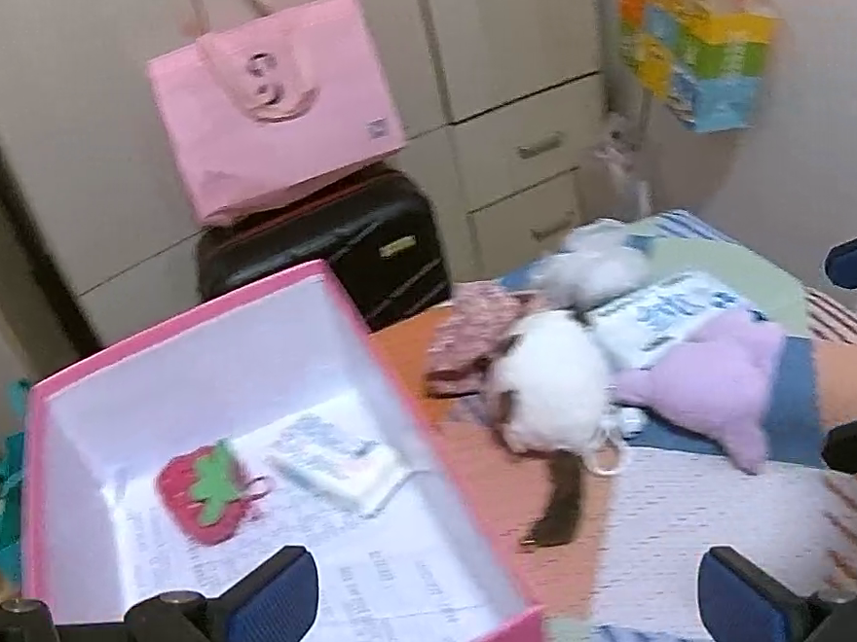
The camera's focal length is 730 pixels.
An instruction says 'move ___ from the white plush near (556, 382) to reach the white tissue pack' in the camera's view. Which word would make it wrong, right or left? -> right
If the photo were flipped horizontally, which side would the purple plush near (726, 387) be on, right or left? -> left
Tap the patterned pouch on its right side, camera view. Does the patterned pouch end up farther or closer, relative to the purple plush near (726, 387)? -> farther
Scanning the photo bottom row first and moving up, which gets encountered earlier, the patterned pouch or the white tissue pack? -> the white tissue pack
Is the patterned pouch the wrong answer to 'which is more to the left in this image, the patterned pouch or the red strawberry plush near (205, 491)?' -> yes
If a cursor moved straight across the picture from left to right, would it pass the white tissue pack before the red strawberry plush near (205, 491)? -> no
